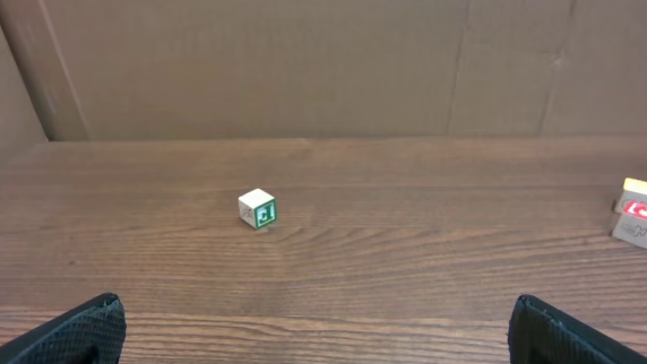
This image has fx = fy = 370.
Can you tell how far the spot at pixel <468, 305> is from the camera? Roughly is fine. About 0.30 m
Give me the depth of the spot at pixel <167, 260>. Roughly is fine. About 0.36 m
Give the depth of the spot at pixel <52, 235> relative to the camera. Roughly is fine. About 0.40 m
What's the distance from my viewpoint to the spot at pixel <438, 48>? Roughly is fine. About 0.55 m
how much further is the spot at pixel <19, 97> than the spot at pixel <464, 161> from the cam
Roughly is fine. About 0.11 m
